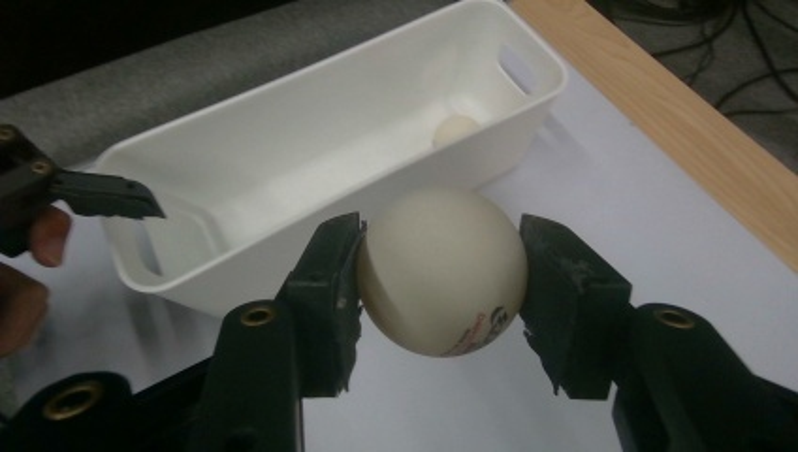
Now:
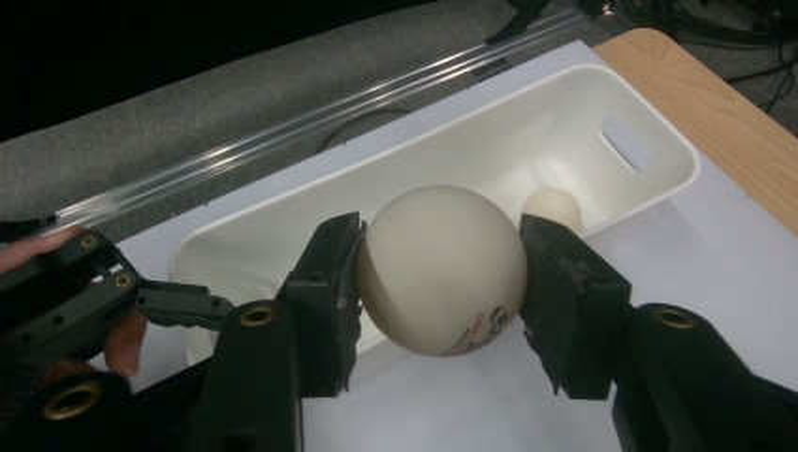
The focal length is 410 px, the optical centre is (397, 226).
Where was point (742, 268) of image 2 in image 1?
[625, 183]
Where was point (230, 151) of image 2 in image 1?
hidden
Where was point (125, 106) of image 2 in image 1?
[64, 86]
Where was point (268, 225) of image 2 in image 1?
[191, 144]
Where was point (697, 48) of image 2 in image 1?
[630, 24]
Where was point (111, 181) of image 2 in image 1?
hidden
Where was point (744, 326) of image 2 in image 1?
[623, 229]
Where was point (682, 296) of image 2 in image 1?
[574, 208]
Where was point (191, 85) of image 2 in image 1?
[135, 64]
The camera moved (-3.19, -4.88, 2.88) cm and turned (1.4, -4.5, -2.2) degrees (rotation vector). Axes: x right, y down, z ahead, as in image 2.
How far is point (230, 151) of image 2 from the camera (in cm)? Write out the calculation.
Same point in image 1: hidden, so can't triangulate
Depth ≈ 117.8 cm
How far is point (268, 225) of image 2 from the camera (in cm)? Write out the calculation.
Same point in image 1: (191, 144)
Lens distortion: small
Without the rotation = (191, 144) rotated by (-1.4, 4.5, 2.2) degrees = (234, 150)
Disparity in y = 150 - 225 = -75 px
Pixels from centre = 150 - 226 = -76 px
Depth = (focal length · move down - pixels from centre · move ahead) / disparity = (410 · (-4.88) - (-76) · 2.88) / (-75) = (-2000.8 - (-218.88)) / (-75) = -1781.92 / (-75) = 23.8 cm
